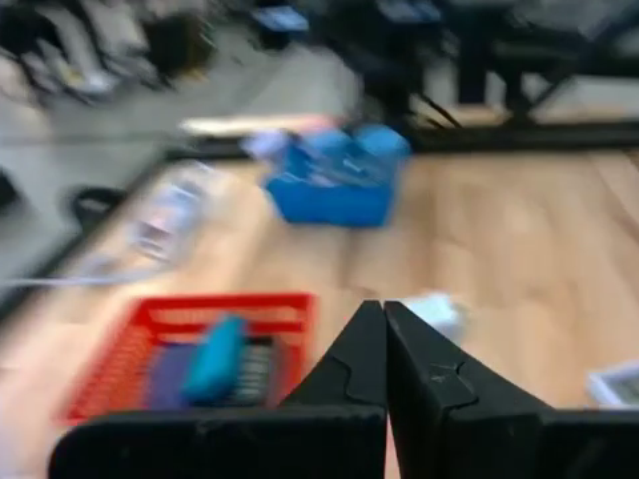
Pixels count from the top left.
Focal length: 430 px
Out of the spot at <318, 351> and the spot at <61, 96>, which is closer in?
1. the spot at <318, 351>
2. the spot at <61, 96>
1
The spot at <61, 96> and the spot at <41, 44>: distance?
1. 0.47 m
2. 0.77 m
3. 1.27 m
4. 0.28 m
1
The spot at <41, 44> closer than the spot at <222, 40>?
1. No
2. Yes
2
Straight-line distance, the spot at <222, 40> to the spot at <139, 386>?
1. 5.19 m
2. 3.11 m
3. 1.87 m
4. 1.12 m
1
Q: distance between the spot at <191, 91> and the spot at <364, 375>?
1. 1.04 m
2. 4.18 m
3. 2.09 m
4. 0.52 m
2
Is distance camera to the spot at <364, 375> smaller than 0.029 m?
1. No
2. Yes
1
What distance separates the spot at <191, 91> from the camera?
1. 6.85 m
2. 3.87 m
2
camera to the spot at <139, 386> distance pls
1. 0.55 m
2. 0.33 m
2
